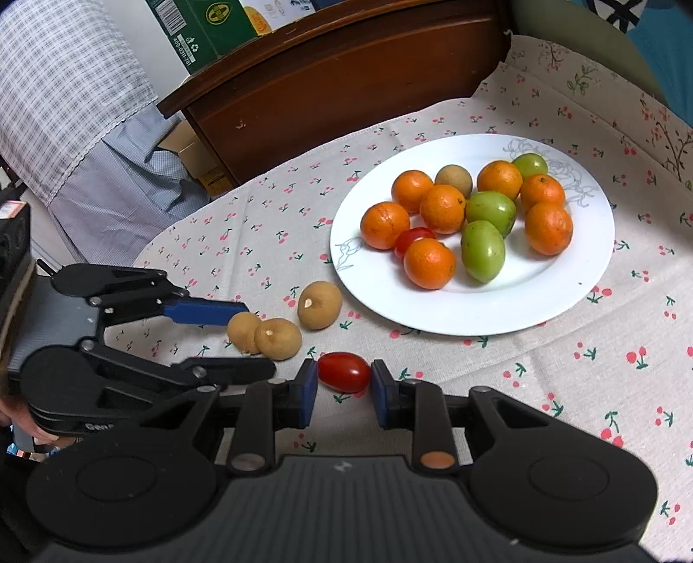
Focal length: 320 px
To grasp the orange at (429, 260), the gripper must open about 3.0 cm.
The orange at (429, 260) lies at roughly 17.1 cm from the camera.
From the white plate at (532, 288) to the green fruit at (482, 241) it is 3.9 cm.
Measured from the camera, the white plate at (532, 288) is 15.5 cm away.
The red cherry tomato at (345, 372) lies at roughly 14.8 cm from the camera.
